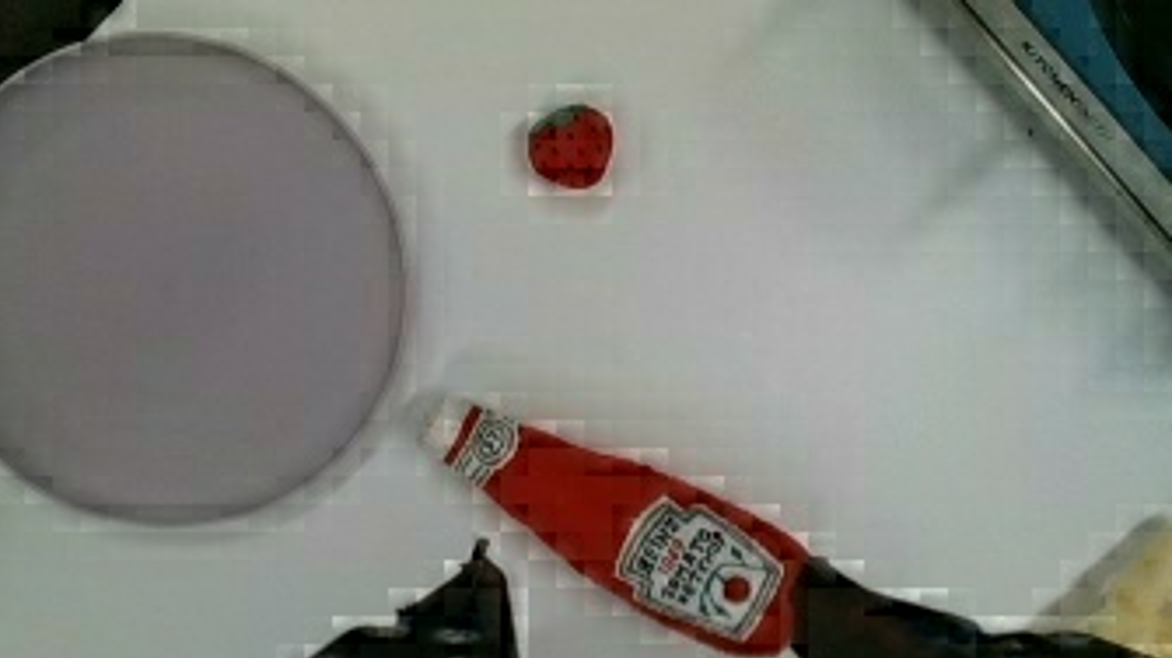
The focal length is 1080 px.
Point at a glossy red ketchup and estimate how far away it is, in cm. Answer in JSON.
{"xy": [655, 537], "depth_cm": 50.7}
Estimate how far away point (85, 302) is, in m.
0.50
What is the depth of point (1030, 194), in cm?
54.6
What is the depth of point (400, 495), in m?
0.53
